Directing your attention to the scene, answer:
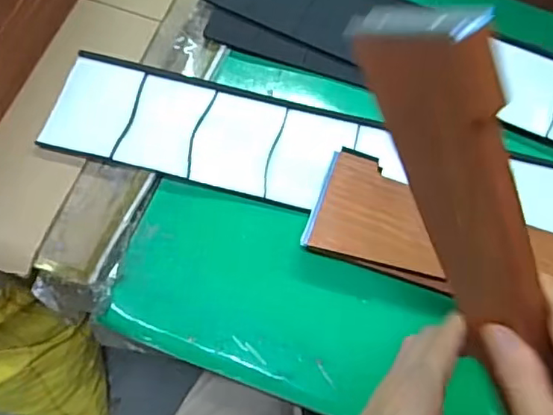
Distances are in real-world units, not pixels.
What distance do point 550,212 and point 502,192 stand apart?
271 millimetres

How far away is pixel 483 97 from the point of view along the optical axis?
0.205 meters

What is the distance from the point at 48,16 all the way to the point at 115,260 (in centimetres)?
23.7

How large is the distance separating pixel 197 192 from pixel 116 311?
0.111m

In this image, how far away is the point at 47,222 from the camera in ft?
1.528

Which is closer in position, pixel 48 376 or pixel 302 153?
pixel 302 153

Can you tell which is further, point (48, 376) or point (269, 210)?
point (48, 376)

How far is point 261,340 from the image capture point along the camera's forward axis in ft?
1.403

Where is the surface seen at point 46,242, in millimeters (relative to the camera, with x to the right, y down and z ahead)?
(-179, 27, 455)

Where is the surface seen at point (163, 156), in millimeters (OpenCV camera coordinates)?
(-94, -44, 477)

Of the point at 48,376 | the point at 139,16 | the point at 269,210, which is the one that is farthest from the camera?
the point at 48,376

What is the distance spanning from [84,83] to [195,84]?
0.095 metres

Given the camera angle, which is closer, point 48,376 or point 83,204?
point 83,204

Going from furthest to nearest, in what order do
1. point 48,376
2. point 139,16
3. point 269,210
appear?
point 48,376 → point 139,16 → point 269,210

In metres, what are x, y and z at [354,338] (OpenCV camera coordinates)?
(0.059, 0.096, 0.423)

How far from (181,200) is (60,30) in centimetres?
20.9

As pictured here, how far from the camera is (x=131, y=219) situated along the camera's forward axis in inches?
18.06

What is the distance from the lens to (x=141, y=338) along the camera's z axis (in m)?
0.438

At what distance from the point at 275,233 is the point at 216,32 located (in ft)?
0.688

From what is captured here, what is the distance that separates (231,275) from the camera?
0.447m

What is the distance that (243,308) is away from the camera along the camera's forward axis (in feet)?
1.434

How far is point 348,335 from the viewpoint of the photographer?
425mm

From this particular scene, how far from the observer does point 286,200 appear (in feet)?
1.517
